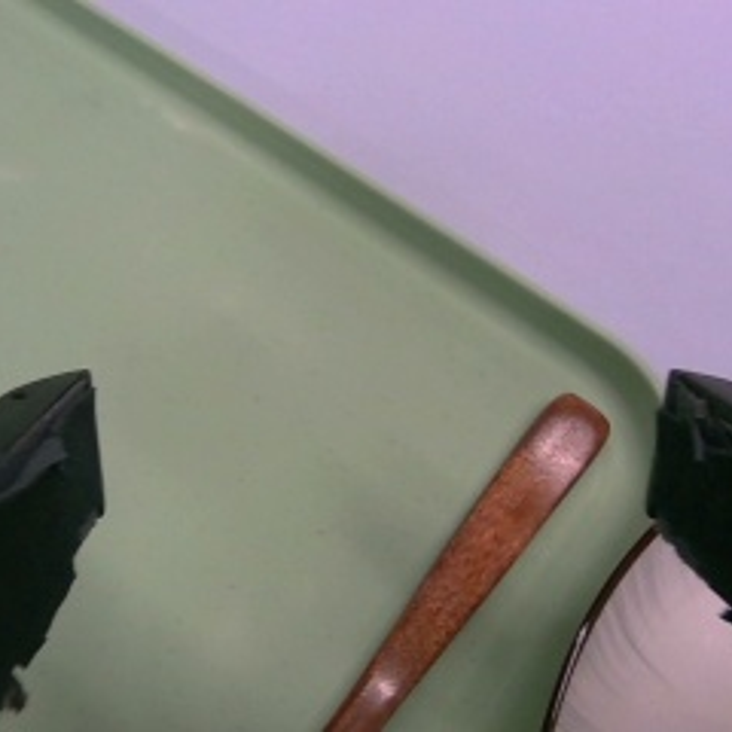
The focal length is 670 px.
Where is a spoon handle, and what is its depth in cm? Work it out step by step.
Pixel: (474, 559)
Endpoints: (439, 554), (488, 590)
Span in pixels = sqrt((488 - 439)**2 + (590 - 554)**2) = 61 px
Physical span ~ 1.3 cm
Depth = focal length * physical span / span in pixels = 670 * 1.3 / 61 = 14.3 cm
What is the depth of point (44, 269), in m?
0.19
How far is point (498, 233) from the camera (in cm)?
19.9
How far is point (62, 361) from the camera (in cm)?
17.7
